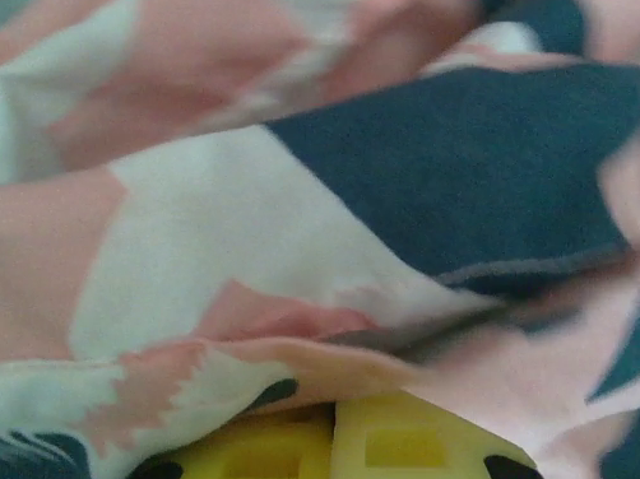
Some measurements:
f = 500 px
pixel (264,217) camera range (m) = 0.08
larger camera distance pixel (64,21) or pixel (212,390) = pixel (64,21)
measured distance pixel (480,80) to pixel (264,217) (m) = 0.04
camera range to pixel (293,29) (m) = 0.10
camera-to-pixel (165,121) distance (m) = 0.11
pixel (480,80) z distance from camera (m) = 0.08
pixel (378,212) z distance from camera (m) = 0.08
